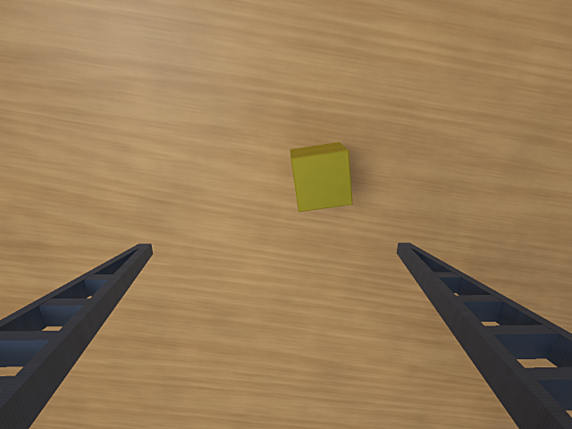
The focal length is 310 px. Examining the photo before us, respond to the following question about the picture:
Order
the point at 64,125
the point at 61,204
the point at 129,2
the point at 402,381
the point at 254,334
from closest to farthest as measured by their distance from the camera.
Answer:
1. the point at 129,2
2. the point at 64,125
3. the point at 61,204
4. the point at 254,334
5. the point at 402,381

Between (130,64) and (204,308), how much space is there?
0.215 meters

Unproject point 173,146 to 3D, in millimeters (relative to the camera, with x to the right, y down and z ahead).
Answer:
(-88, -53, 241)

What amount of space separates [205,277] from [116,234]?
85 millimetres

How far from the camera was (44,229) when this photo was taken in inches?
10.49

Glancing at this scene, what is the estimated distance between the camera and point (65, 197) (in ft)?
0.841

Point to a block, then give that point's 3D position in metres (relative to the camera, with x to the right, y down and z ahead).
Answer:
(322, 176), at (0.025, -0.026, 0.210)

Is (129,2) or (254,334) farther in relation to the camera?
(254,334)

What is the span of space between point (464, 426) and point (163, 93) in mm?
469

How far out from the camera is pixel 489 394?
1.119ft

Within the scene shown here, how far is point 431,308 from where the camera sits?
299 millimetres

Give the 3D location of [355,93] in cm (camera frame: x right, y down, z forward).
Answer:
(5.1, -8.9, 22.8)

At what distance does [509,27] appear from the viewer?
21.3cm

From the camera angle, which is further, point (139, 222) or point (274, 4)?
point (139, 222)

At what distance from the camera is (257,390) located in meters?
0.337

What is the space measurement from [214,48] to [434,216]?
0.218 m

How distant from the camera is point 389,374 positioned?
32.9 cm

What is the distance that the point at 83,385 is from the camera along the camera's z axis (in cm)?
33.4
